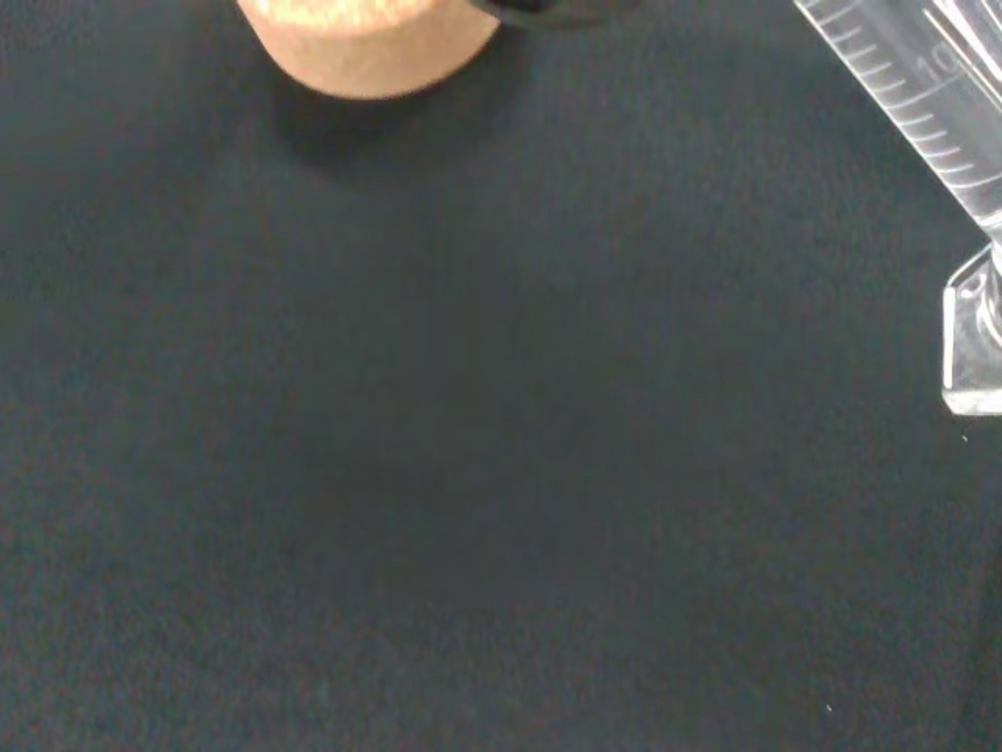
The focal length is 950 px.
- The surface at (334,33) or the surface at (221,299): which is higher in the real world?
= surface at (334,33)
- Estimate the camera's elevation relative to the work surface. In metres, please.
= 0.235
